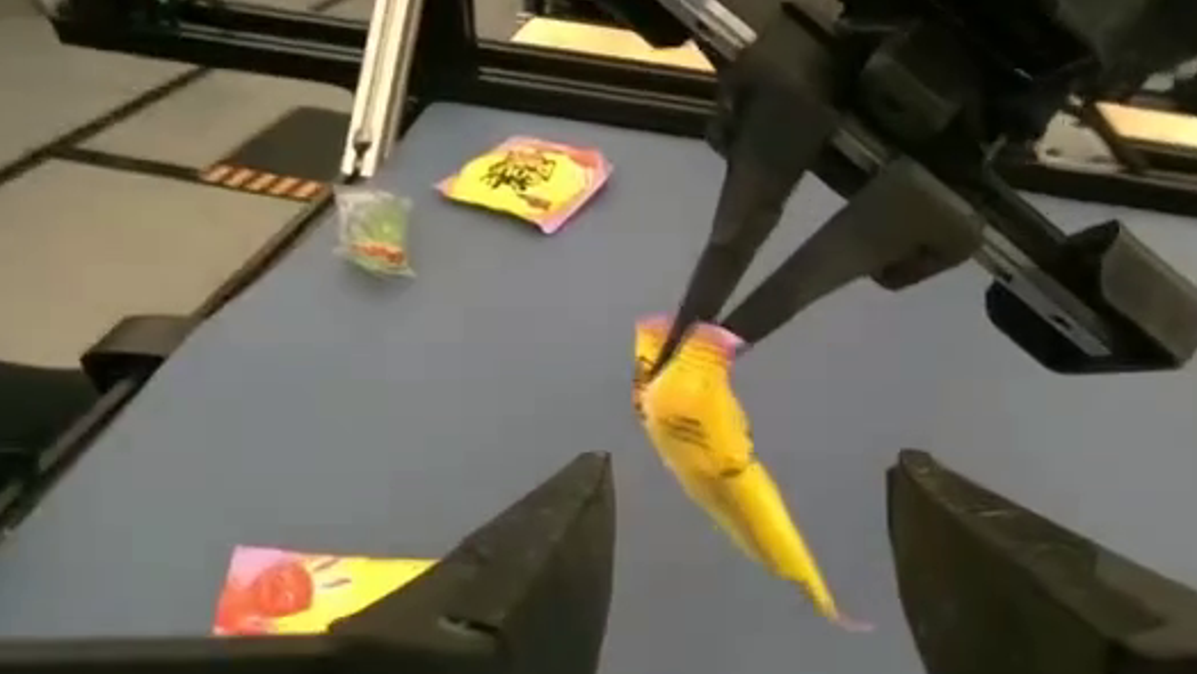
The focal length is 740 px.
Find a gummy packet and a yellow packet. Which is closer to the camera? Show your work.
Gummy packet: pixel (373, 213), depth ≈ 36.1 cm
Yellow packet: pixel (688, 407), depth ≈ 15.9 cm
Depths: 15.9 < 36.1
Closer to the camera: yellow packet
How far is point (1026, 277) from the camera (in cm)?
19.4
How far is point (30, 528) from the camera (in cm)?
23.3
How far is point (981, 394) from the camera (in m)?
0.325
